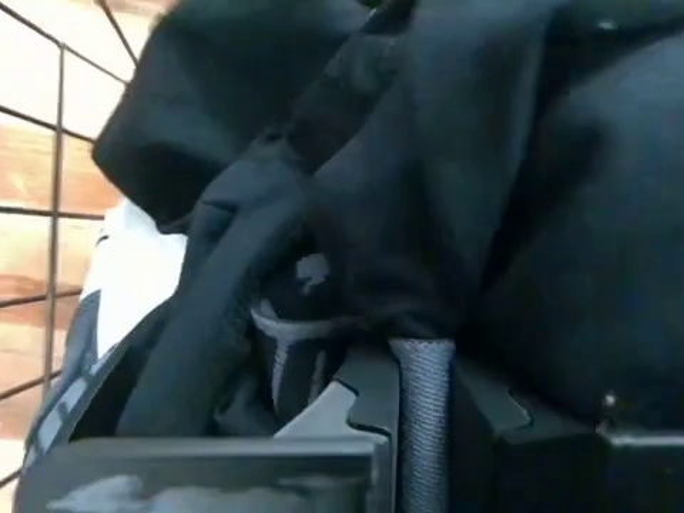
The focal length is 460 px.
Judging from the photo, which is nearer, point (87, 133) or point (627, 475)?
point (627, 475)

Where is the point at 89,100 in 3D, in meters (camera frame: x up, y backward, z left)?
(0.060, -0.183, 0.097)

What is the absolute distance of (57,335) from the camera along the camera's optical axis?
18.5 centimetres

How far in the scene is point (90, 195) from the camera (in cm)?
18.5

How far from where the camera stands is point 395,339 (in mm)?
86

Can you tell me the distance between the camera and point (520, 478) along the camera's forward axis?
0.167ft

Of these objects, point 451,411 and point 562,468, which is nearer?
point 562,468

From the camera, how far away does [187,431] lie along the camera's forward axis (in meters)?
0.101

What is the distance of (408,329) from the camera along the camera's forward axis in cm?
8.6

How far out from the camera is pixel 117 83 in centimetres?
18.4

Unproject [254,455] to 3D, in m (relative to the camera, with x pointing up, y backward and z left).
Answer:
(-0.015, -0.035, 0.007)

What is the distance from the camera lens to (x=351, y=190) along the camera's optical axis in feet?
0.295

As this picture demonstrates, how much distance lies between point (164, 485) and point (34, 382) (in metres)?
0.184

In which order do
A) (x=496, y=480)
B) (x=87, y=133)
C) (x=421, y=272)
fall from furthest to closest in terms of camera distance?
1. (x=87, y=133)
2. (x=421, y=272)
3. (x=496, y=480)

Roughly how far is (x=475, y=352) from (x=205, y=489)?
5.8 centimetres

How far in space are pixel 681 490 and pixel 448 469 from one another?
48 mm

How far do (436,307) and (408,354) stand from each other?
0.011m

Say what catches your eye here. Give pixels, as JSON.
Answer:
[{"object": "dark fabric", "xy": [579, 170]}]
